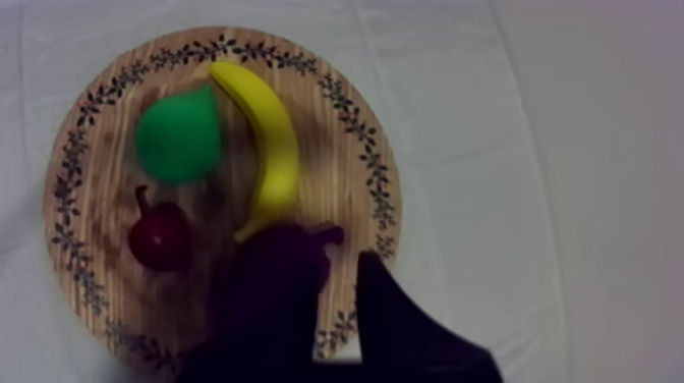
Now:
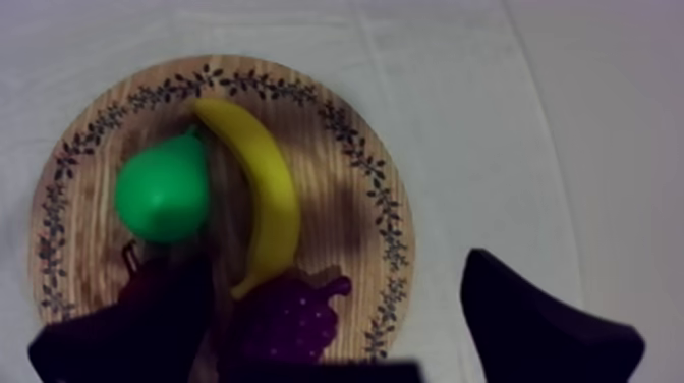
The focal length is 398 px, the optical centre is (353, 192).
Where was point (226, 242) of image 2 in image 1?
[230, 192]
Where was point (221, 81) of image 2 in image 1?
[234, 50]
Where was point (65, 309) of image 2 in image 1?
[75, 247]
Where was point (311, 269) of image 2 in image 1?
[307, 223]
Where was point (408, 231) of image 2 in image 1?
[396, 194]
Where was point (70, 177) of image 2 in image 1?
[92, 124]
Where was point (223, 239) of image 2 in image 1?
[228, 189]
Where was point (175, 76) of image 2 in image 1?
[193, 42]
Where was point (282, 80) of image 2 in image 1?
[287, 53]
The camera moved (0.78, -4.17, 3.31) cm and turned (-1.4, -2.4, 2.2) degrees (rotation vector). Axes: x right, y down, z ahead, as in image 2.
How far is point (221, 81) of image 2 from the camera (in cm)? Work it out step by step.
Same point in image 1: (234, 50)
Lens distortion: too large to triangulate
Depth ~ 28.7 cm
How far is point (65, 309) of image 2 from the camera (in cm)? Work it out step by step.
Same point in image 1: (75, 247)
Lens distortion: too large to triangulate
Depth ~ 22.6 cm
